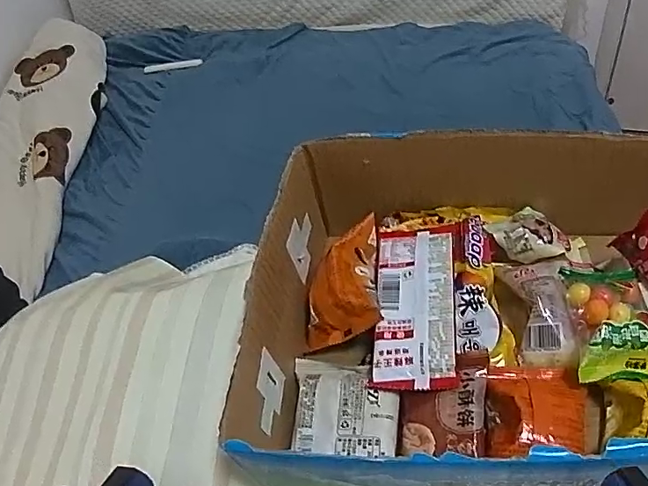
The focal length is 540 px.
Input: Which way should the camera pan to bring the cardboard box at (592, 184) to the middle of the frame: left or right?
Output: Right
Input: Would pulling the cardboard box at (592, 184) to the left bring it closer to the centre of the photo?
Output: Yes
